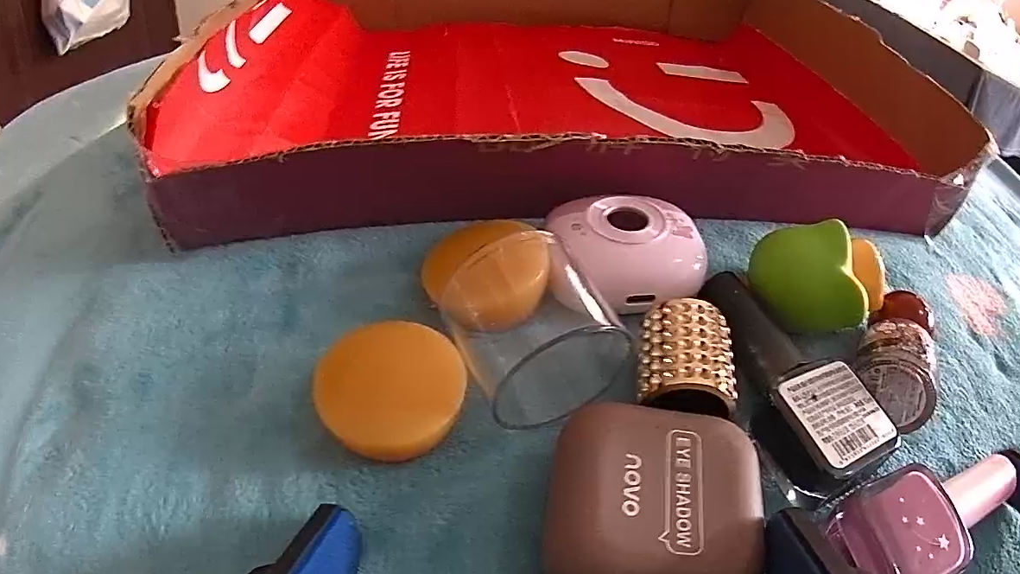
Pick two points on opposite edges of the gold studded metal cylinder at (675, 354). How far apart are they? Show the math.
Actual size ~ 2.4 cm
Opposite edges: (640, 351), (732, 359)
Size in the image = sqrt((732 - 640)**2 + (359 - 351)**2) = 92 px
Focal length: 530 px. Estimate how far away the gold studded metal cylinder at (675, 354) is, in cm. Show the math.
Depth = focal length * actual size / size in the image = 530 * 2.4 / 92 = 13.8 cm
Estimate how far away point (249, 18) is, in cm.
20.6
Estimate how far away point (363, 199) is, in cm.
16.5
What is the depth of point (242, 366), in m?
0.137
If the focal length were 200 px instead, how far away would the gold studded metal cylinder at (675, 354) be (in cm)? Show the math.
Depth = focal length * actual size / size in the image = 200 * 2.4 / 92 = 5.2 cm
